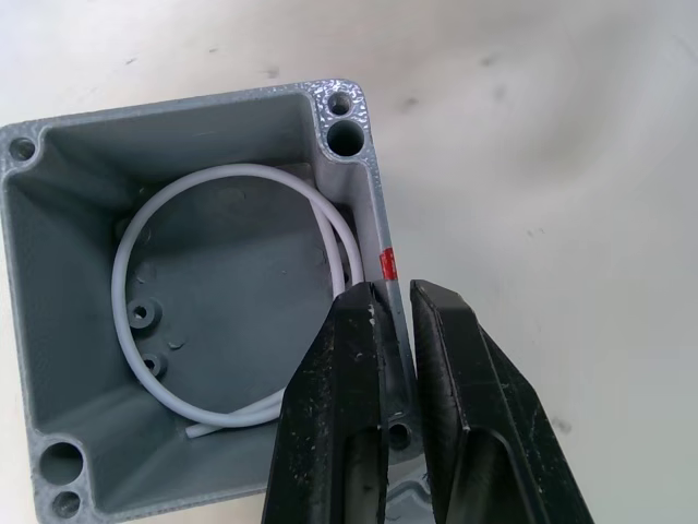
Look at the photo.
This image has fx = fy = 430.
1. Give the depth of the surface at (513,285) relative to the camera. Roughly is fine.
about 13 cm
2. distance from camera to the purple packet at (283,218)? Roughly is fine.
not in view
3. What depth does the camera see the square grey plastic box at (65,361) at? Roughly is fine.
about 9 cm
